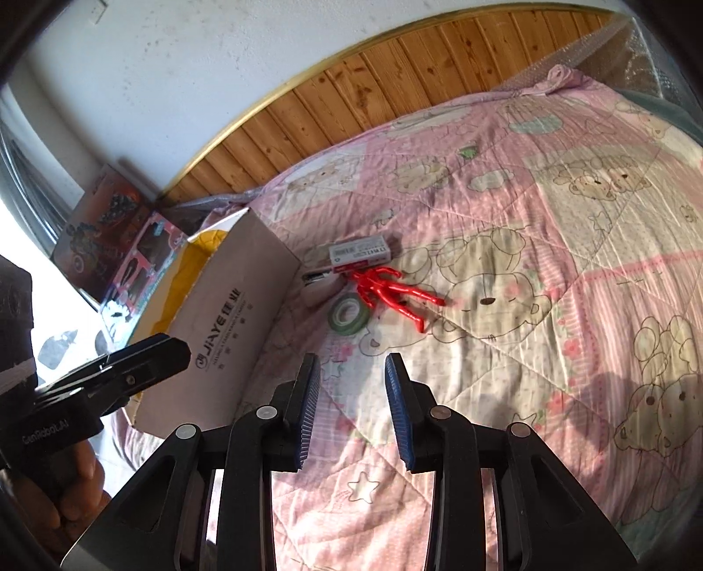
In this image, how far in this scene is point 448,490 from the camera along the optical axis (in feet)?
0.153

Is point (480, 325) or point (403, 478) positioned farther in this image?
point (480, 325)

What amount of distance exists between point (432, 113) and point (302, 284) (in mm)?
484

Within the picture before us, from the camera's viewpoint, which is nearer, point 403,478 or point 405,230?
point 403,478

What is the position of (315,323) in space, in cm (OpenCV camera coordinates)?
(-3.8, 3.8, 31.4)

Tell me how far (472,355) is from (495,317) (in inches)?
1.53

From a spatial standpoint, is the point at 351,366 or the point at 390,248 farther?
the point at 390,248

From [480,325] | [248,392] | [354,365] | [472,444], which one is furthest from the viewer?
[248,392]

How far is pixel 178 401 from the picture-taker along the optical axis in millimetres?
234

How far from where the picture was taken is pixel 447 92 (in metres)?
0.467

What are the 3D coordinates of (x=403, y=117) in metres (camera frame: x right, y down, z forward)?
(0.131, -0.409, 0.534)

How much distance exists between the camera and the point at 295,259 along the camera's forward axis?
1.315 feet

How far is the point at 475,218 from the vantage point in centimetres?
28.0

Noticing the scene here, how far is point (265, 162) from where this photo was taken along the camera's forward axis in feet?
2.275

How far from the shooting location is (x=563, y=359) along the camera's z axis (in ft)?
0.499

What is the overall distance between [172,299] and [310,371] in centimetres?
45.3

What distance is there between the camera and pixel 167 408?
220mm

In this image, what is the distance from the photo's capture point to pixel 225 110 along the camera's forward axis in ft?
1.845

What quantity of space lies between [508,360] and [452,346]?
0.164 ft

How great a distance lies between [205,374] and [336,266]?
0.197 m

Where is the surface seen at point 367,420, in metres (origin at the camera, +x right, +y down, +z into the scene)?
(0.016, 0.111, 0.213)

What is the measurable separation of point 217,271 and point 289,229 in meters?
0.238

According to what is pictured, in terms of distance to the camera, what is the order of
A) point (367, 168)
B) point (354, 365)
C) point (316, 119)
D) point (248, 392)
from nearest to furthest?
point (354, 365) → point (248, 392) → point (367, 168) → point (316, 119)
